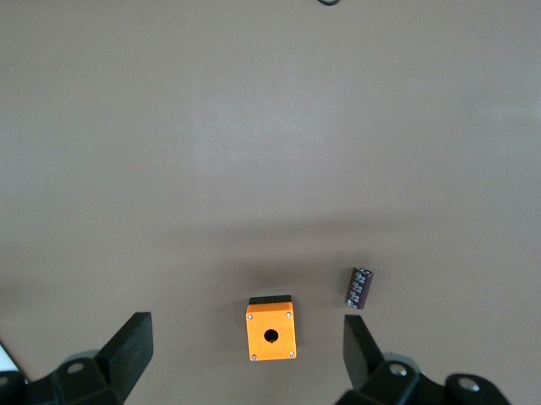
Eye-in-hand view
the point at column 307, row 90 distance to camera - 51.5 centimetres
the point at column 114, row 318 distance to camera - 56.5 centimetres
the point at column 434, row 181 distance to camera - 52.8 centimetres
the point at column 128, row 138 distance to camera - 52.9 centimetres
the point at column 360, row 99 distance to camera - 51.5 centimetres
